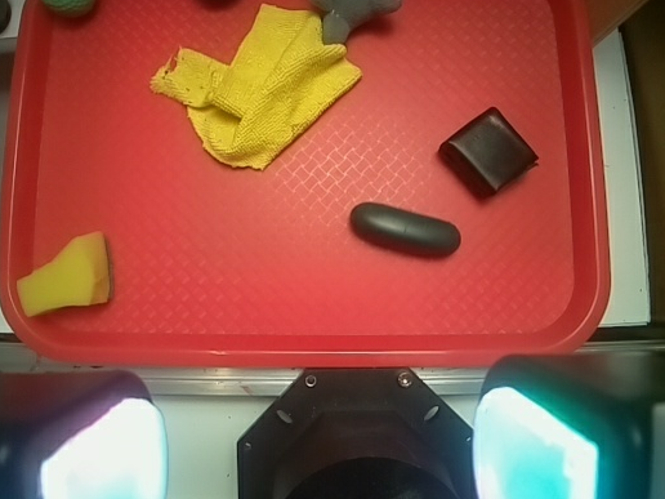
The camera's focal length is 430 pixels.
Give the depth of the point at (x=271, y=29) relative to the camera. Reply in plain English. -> Seen from the camera, the point at (x=271, y=29) lies at a depth of 290 millimetres.
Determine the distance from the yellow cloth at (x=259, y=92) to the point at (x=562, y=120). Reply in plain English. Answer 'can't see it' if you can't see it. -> Between the yellow cloth at (x=259, y=92) and the point at (x=562, y=120), the distance is 221 millimetres.
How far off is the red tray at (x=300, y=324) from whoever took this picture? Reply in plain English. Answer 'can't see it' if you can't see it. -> From the lens, the red tray at (x=300, y=324) is about 295 millimetres away.
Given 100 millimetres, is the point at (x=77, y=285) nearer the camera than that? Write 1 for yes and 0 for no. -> 0
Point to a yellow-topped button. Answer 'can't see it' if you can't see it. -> can't see it
